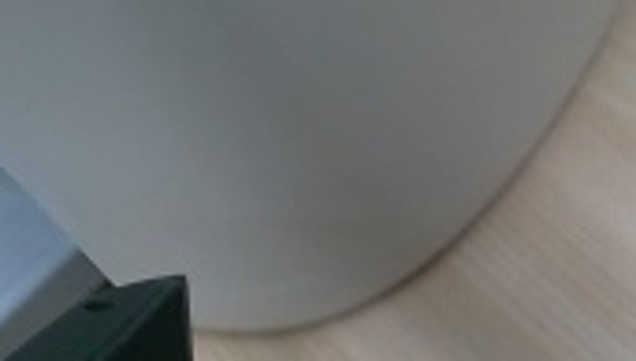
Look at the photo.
(1) Which one's further back, the surface at x=57, y=213 or the surface at x=522, y=117? Answer in JSON.
Solution: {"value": "surface at x=522, y=117"}
(2) Which one's further back, the surface at x=1, y=299 or the surface at x=600, y=135? Answer in JSON.
Solution: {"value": "surface at x=600, y=135"}
(3) Which one's further back, the surface at x=526, y=161 or the surface at x=314, y=213? Answer in JSON.
Solution: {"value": "surface at x=526, y=161"}
(4) What's the range from the camera to the surface at x=143, y=254 in mm? A rough figure will do. Answer in JSON.
Solution: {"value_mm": 131}
(5) Compute the norm of the vector from the surface at x=143, y=254 to the surface at x=526, y=161. Answer in mm. A rough figure will do. Answer in JSON.
Solution: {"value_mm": 85}
